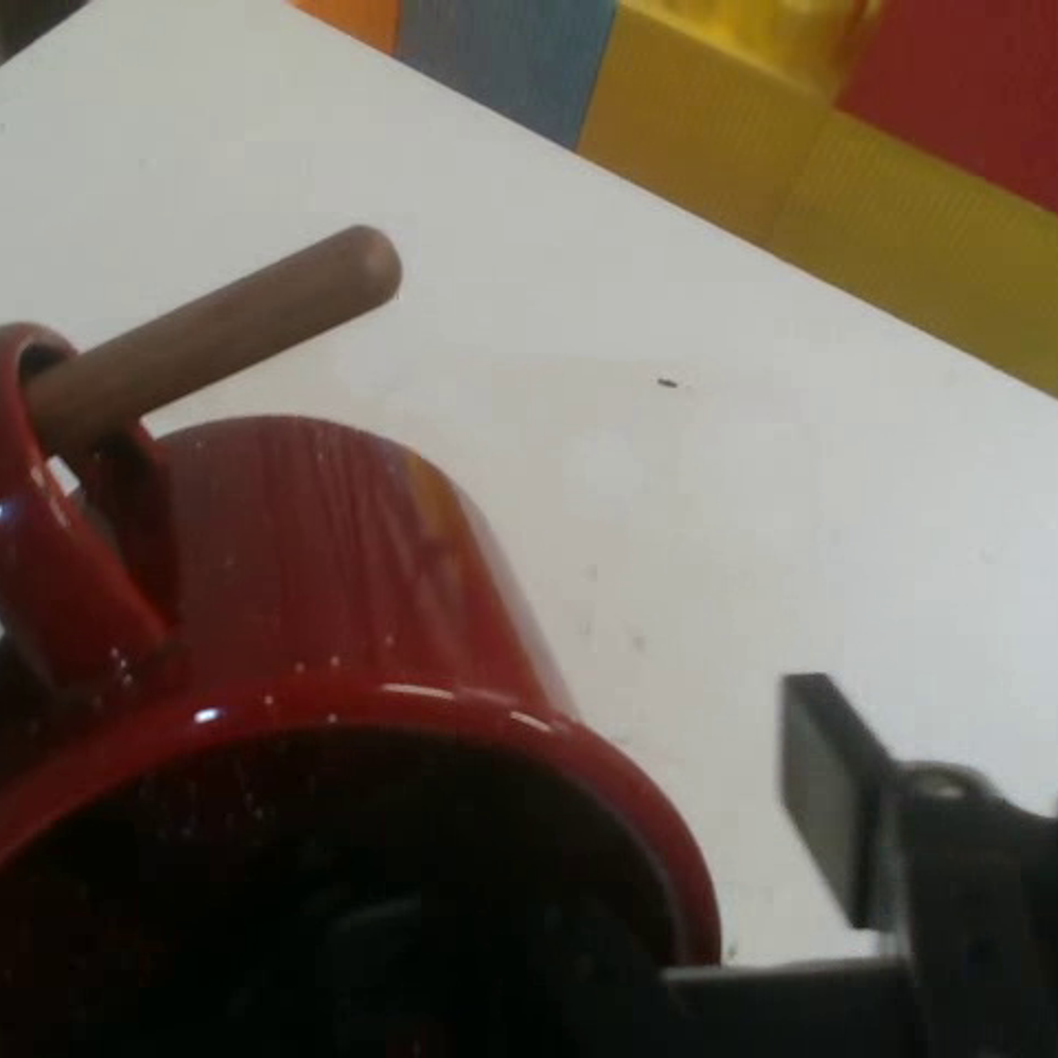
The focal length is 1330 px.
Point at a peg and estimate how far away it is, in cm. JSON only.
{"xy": [212, 336], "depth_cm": 14.9}
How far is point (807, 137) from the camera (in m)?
0.890
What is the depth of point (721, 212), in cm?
96.4
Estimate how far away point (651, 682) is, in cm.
47.7
